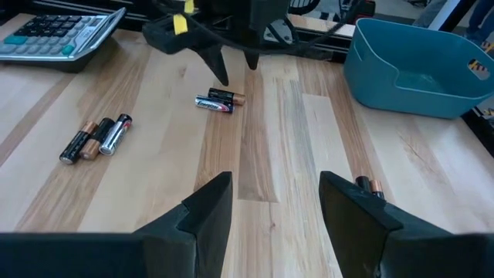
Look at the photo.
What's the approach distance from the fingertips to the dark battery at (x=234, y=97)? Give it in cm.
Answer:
Approx. 23.1 centimetres
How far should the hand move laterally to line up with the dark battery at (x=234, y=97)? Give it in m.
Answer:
0.034 metres left
